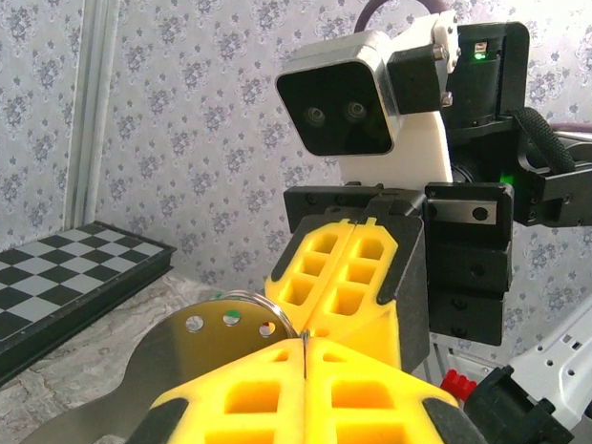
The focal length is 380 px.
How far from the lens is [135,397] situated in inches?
4.25

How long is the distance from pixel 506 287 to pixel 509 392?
302mm

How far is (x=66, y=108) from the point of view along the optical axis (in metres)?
0.69

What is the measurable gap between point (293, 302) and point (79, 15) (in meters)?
0.76

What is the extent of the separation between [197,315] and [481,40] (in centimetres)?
18.9

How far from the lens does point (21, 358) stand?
412 millimetres

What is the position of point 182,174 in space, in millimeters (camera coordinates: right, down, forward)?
(-224, -94, 742)

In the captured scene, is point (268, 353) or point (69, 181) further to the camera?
point (69, 181)

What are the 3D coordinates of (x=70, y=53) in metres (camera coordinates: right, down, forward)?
(-0.404, -0.301, 0.663)

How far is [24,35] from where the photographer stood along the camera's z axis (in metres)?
0.57

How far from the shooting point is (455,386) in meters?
0.58

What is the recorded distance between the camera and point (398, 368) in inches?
4.84

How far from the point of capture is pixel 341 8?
61.7cm

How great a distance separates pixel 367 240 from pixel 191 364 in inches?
2.91

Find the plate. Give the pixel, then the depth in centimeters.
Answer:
[193, 348], 10.8 centimeters

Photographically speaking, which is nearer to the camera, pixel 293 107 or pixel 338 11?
pixel 293 107

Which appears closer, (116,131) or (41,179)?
(41,179)

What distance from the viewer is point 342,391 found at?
7.2 centimetres
